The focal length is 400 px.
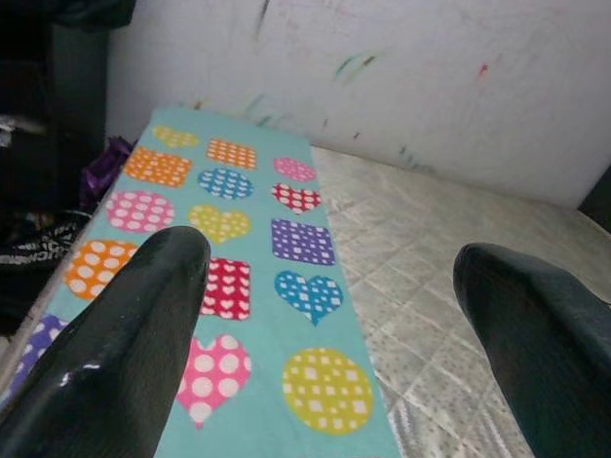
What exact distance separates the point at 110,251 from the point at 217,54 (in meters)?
0.740

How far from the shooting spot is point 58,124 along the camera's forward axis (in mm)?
869

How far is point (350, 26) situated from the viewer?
1149 mm

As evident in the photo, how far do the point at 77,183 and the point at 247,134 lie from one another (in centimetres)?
47.8

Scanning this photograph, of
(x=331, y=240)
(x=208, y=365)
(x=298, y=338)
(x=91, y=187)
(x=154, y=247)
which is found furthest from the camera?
(x=91, y=187)

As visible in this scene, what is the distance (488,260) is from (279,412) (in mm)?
481

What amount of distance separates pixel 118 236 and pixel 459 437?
619 mm

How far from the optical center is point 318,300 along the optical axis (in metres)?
0.701

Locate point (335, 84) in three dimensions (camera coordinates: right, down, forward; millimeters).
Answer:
(95, -454, 1231)

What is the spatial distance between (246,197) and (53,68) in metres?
0.461

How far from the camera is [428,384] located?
2.040ft

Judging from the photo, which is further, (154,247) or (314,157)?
(314,157)

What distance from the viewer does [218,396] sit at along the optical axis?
50.0 centimetres

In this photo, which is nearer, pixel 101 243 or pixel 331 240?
pixel 101 243

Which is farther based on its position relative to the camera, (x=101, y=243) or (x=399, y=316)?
(x=399, y=316)

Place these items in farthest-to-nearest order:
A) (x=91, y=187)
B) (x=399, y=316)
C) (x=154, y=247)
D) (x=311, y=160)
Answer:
1. (x=311, y=160)
2. (x=91, y=187)
3. (x=399, y=316)
4. (x=154, y=247)

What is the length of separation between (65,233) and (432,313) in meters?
0.798

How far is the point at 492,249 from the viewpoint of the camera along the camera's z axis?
0.094 metres

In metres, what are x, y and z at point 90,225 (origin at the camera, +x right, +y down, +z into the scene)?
(-0.363, -0.006, 0.665)

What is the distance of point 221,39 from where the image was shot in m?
1.116

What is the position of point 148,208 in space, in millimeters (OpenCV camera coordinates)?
(-300, -40, 755)

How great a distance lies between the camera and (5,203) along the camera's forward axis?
2.998 ft

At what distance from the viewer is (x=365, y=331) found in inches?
26.63
